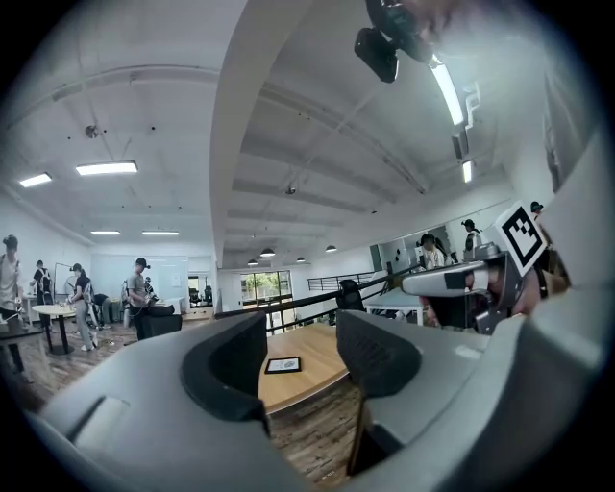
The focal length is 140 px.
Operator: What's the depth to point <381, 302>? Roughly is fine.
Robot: Looks like 1.8 m.
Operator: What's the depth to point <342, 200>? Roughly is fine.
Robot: Looks like 5.3 m.
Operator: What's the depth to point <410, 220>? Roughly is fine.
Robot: Looks like 5.2 m.
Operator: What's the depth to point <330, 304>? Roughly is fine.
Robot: Looks like 8.6 m.
